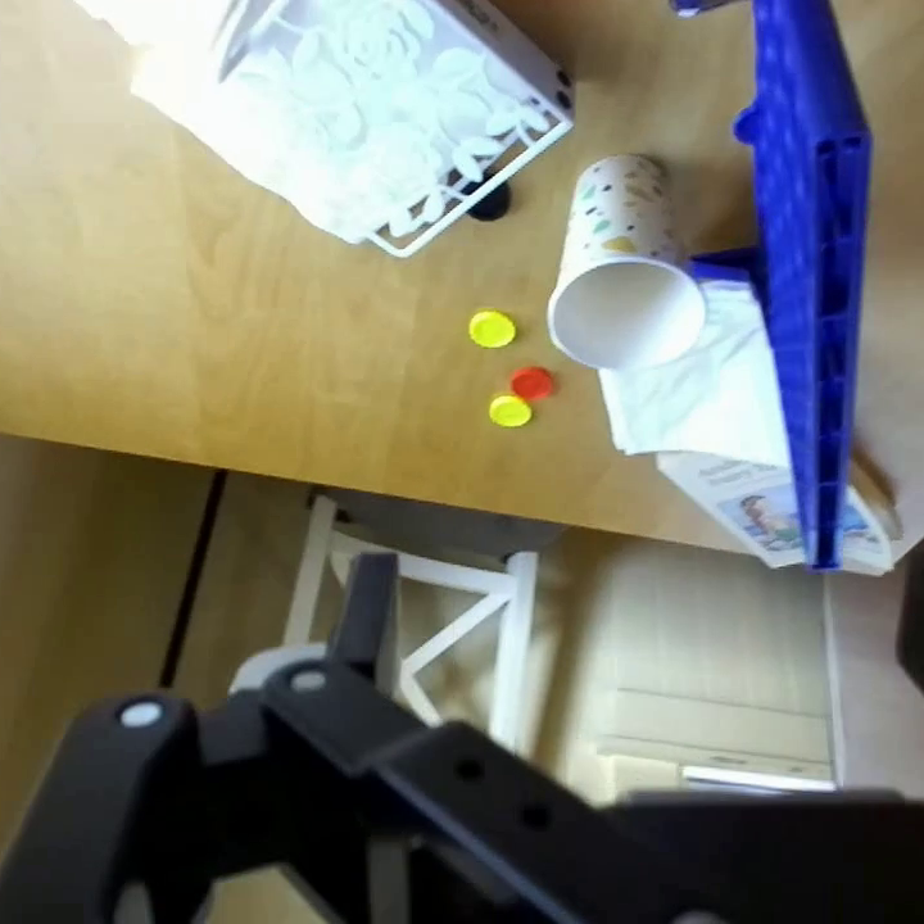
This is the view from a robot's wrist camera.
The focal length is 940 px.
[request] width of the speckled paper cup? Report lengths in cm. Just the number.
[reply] 7.3
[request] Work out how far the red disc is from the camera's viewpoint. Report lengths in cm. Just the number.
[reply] 74.4
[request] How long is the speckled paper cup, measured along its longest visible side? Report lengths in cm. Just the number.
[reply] 12.6
